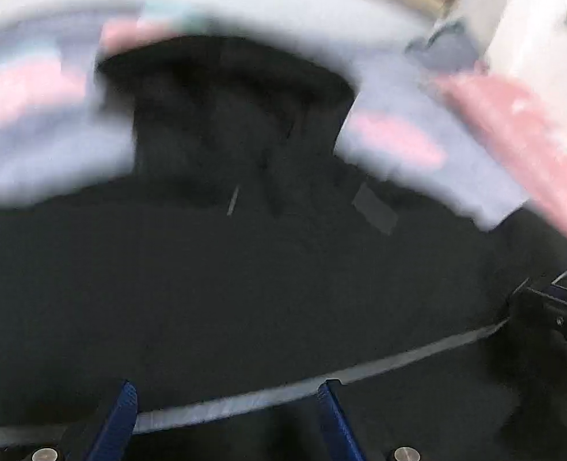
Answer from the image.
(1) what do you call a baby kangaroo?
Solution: a joey
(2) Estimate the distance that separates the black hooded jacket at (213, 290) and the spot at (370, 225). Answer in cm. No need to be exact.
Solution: 16
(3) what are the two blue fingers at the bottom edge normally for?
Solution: gripping and picking things up
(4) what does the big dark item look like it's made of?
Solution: It looks like it's made of soft fabric.
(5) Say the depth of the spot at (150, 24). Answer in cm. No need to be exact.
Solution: 58
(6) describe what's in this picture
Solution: A blurry close view of what looks like a black jacket with a pale stripe across it, lying on a grey and pink patterned cloth, with two blue gripper fingers at the bottom edge.
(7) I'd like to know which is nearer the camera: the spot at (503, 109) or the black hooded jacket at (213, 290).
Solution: black hooded jacket at (213, 290)
